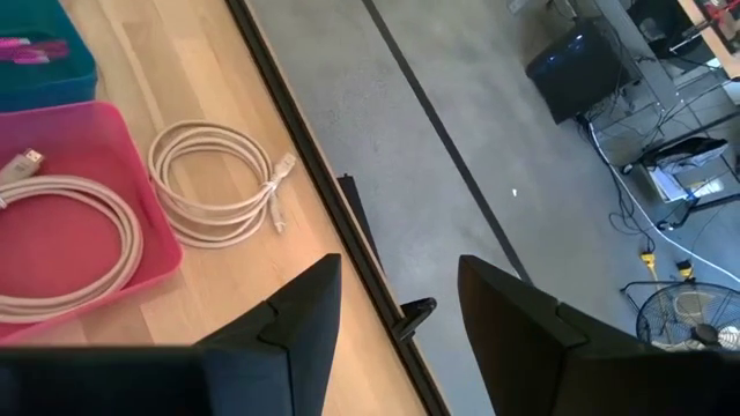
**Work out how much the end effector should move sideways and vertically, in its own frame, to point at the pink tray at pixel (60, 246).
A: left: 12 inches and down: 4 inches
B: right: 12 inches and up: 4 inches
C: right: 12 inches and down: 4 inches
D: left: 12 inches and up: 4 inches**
A: left: 12 inches and down: 4 inches

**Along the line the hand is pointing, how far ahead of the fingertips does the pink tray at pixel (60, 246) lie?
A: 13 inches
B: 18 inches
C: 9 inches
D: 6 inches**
C: 9 inches

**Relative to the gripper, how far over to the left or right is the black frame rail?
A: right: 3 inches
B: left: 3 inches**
B: left: 3 inches

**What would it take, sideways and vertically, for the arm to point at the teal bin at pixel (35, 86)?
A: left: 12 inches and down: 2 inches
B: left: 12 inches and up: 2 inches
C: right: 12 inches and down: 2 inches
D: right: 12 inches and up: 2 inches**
B: left: 12 inches and up: 2 inches

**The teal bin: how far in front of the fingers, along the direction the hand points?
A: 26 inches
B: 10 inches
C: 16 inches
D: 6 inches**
B: 10 inches

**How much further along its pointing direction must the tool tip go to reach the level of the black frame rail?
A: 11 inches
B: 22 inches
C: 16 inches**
C: 16 inches

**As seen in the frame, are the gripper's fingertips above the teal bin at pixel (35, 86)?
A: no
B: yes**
A: no

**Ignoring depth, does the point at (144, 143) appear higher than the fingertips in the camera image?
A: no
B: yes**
B: yes

